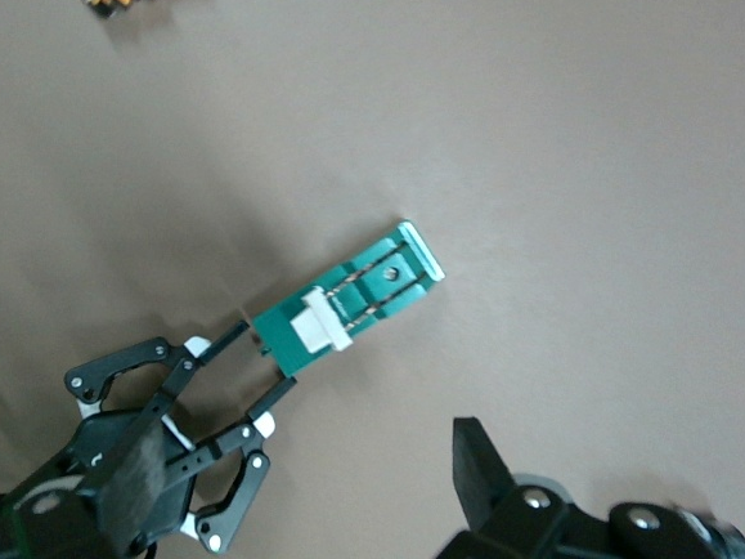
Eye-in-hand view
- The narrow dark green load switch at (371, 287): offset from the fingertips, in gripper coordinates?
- right by 2.9 centimetres; up by 2.4 centimetres; forward by 13.0 centimetres
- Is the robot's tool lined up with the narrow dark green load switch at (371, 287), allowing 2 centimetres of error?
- no
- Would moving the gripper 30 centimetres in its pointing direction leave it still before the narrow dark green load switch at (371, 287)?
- no
